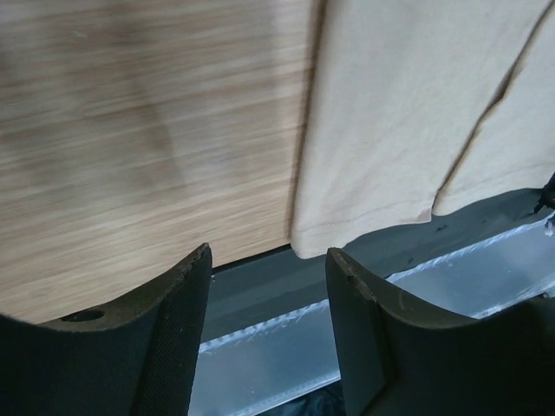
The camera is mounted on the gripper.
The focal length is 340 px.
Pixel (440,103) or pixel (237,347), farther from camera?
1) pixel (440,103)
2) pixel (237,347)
2) pixel (237,347)
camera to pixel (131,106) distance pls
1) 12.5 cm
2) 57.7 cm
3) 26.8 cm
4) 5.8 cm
1) 12.5 cm
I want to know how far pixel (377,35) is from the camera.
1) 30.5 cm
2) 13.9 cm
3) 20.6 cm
2) 13.9 cm
